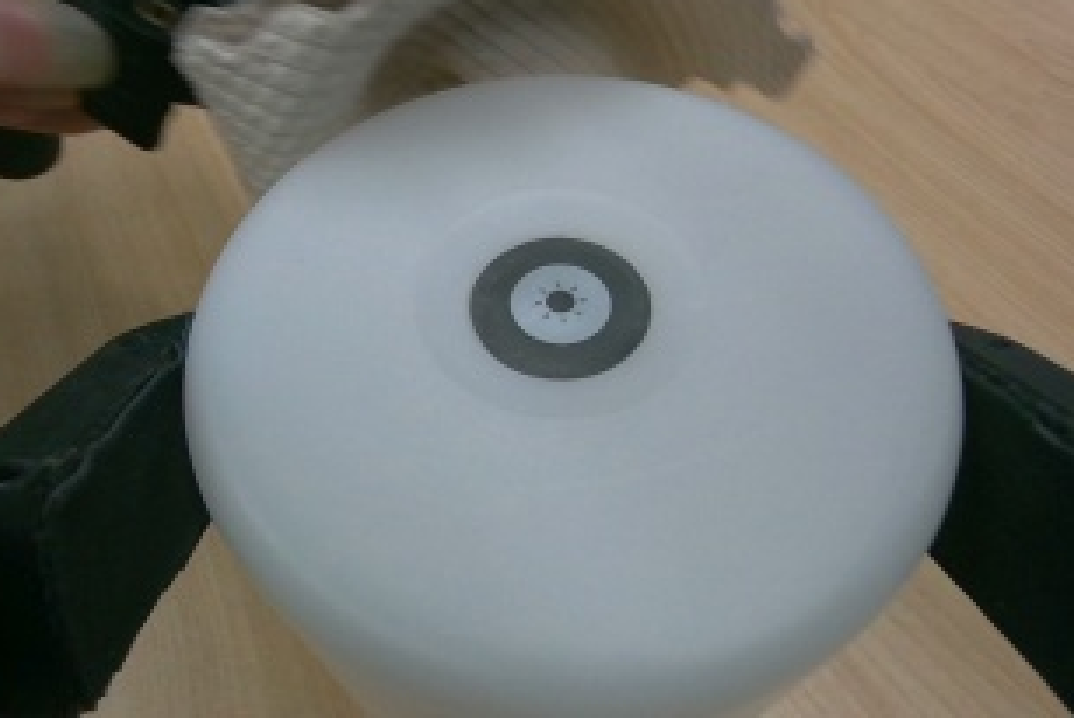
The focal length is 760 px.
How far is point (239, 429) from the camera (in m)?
0.069
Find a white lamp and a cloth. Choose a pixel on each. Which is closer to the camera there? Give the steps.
White lamp: at (575, 380), depth: about 6.9 cm
Cloth: at (376, 43), depth: about 10.2 cm
Comparison: 6.9 < 10.2
Answer: white lamp
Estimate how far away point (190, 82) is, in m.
0.113
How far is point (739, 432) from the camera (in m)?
0.066
